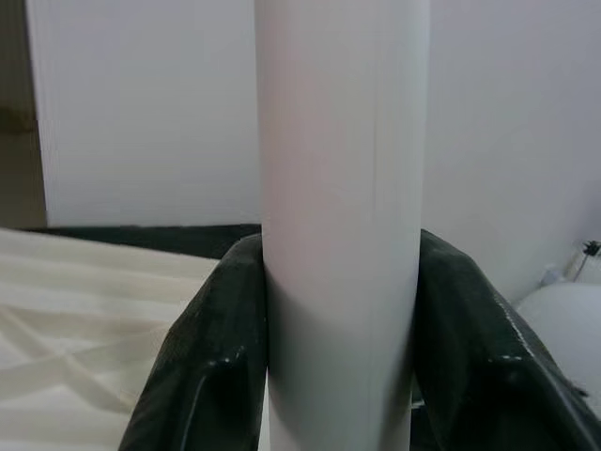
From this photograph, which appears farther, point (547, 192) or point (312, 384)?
point (547, 192)

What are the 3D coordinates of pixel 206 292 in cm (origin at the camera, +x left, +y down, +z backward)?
(1.7, 1.2, -6.7)

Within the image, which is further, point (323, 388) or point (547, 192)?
point (547, 192)

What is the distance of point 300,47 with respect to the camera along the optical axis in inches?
2.50

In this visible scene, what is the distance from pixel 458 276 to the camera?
0.066m

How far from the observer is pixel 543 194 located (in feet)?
2.768

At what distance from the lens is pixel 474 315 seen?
5.8cm

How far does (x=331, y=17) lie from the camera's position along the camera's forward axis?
0.200ft

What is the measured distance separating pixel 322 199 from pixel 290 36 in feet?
0.092

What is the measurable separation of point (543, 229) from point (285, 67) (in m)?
0.970

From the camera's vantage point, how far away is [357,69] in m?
0.062

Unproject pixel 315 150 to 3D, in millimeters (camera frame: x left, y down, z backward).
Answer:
(-2, -13, -64)

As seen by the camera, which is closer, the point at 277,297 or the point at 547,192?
the point at 277,297

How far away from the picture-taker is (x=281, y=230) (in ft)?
0.228

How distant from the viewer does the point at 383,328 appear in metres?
0.069

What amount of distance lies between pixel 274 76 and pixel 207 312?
0.042 metres

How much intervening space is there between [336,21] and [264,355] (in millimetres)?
59

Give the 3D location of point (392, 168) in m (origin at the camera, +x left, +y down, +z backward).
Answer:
(-0.015, -0.010, -0.065)

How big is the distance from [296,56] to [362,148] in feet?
0.063

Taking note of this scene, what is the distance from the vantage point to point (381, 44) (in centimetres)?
6.2
